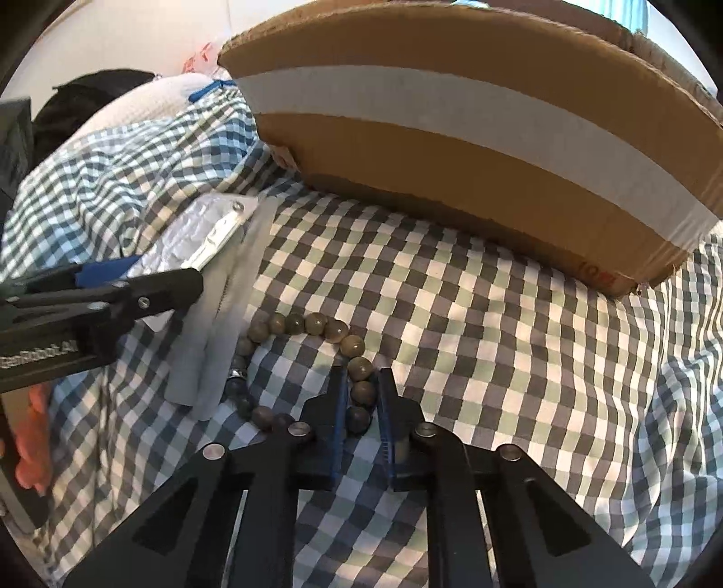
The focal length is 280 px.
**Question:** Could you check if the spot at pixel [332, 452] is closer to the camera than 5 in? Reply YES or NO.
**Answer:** YES

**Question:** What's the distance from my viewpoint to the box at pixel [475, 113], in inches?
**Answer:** Looks like 3.3 in.

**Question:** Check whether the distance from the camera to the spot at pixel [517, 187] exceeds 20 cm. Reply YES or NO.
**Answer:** NO

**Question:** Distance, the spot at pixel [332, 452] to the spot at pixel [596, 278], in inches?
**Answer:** Approximately 6.8 in.

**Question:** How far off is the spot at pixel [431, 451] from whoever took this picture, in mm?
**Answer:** Maybe 71 mm.

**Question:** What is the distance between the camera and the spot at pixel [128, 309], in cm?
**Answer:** Close to 7.6 cm.

